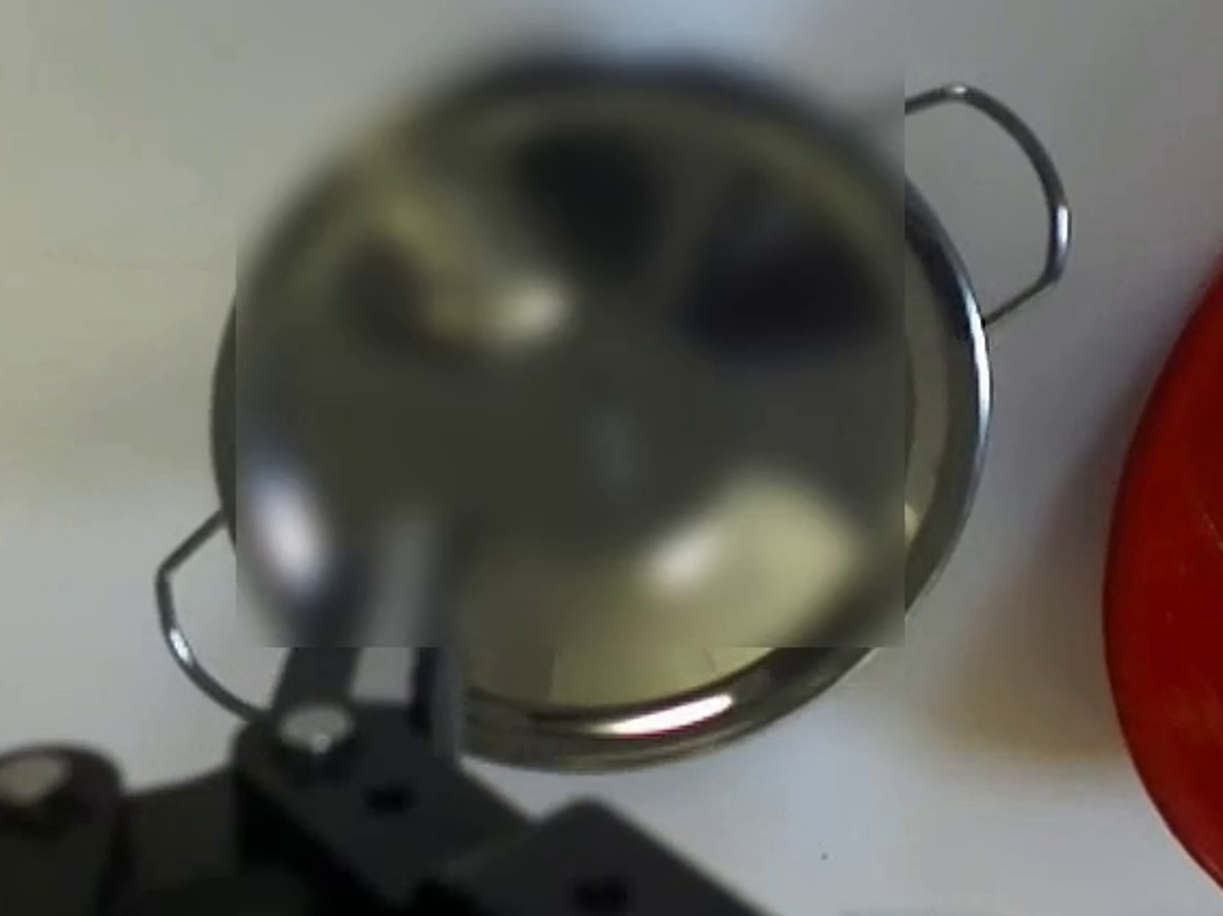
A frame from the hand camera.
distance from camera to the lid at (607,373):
20cm
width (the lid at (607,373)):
10cm
